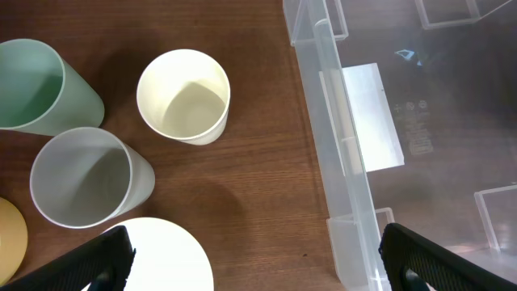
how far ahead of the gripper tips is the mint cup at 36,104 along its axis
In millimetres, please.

about 186 millimetres

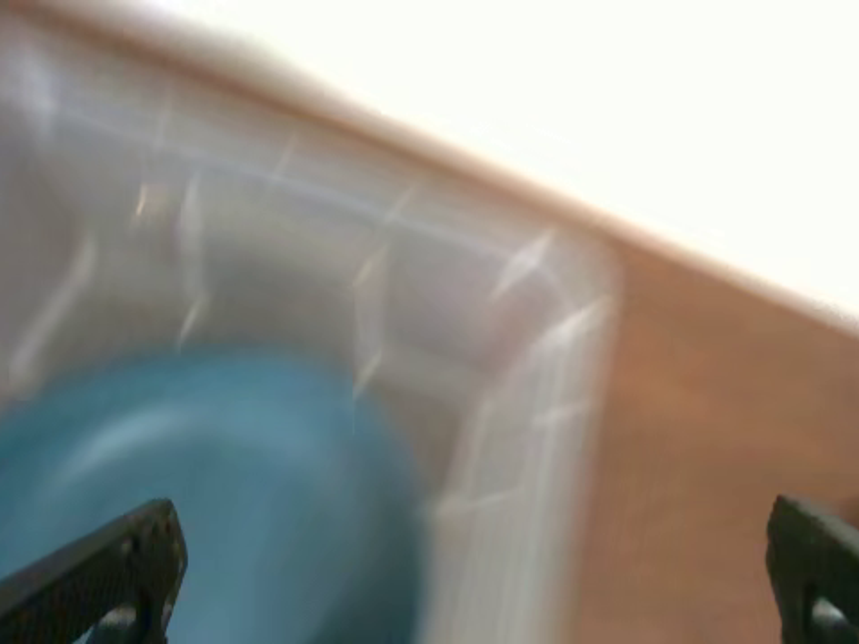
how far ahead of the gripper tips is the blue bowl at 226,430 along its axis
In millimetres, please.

about 205 millimetres

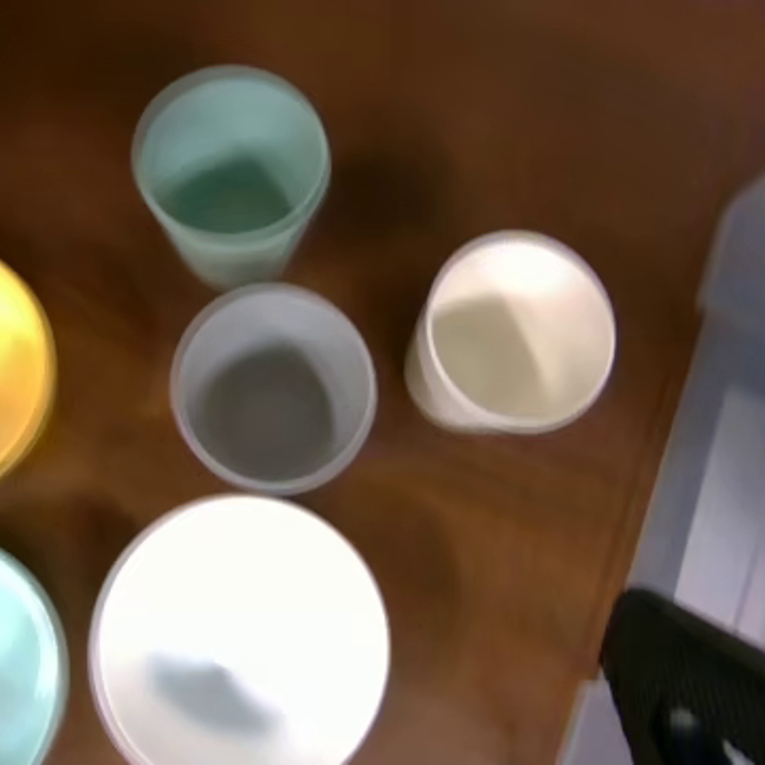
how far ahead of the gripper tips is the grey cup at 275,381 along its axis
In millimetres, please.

about 235 millimetres

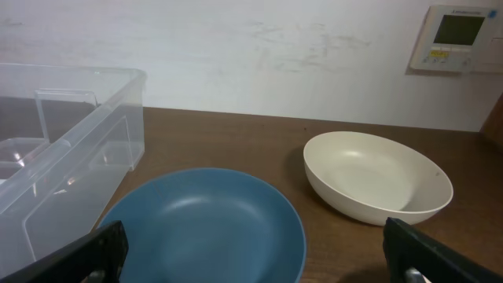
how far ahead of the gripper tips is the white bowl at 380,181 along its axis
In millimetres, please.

about 282 millimetres

